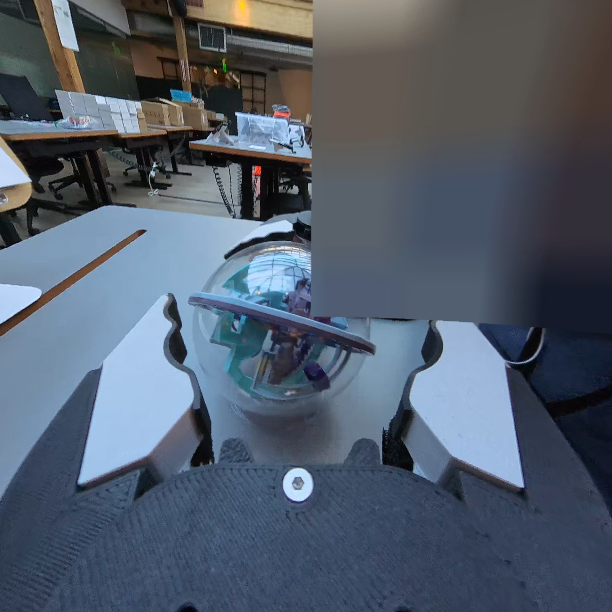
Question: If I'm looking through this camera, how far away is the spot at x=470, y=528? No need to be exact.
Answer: That's 2in.

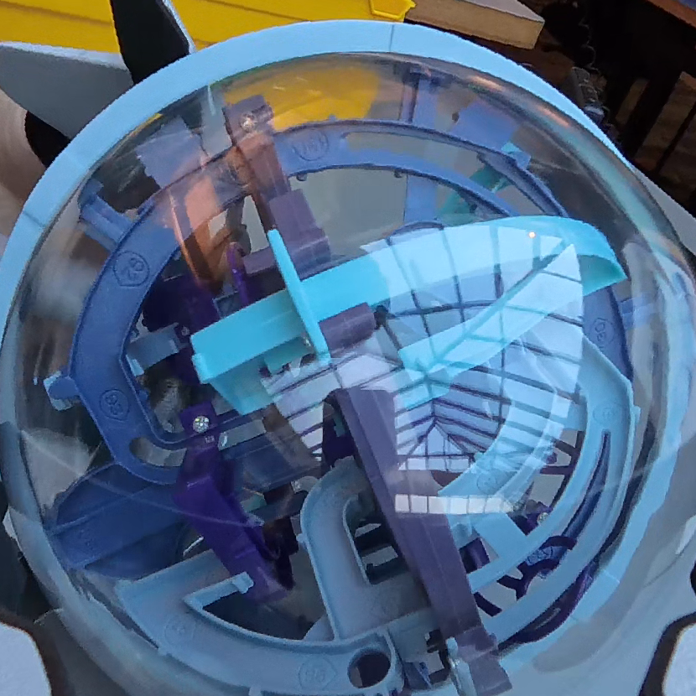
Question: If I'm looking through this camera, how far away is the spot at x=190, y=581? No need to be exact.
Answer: That's 5in.

